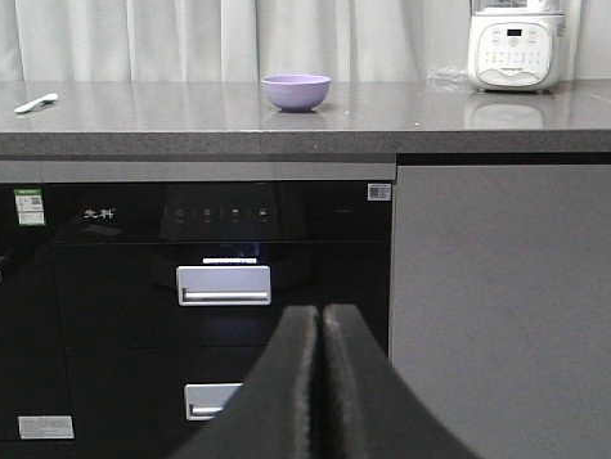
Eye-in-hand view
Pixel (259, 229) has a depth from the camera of 1109 millimetres.
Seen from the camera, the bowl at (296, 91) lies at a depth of 1147 millimetres.
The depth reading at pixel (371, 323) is 1169 millimetres.
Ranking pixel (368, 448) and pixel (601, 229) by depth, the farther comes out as pixel (601, 229).
